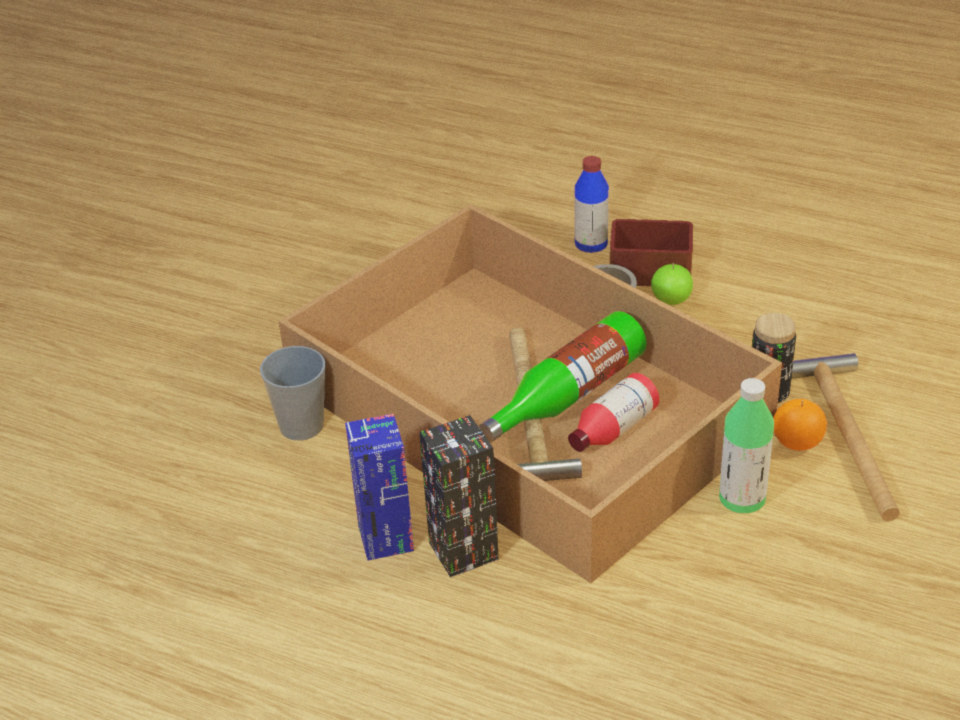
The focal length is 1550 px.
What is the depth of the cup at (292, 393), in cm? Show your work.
Real span ≈ 13.3 cm
Opposite edges: (292, 346), (292, 439)
Apparent span = 439 - 346 = 93 px
Distance = focal length · real span / apparent span = 1550 · 13.3 / 93 = 221.7 cm
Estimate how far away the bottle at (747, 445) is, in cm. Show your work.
Real span ≈ 6.3 cm
Opposite edges: (723, 443), (771, 448)
Apparent span = √((771 - 723)² + (448 - 443)²) = 48 px
Distance = focal length · real span / apparent span = 1550 · 6.3 / 48 = 203.4 cm
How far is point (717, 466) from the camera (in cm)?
212.1
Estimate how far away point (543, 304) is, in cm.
244.0
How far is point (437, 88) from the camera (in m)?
2.99
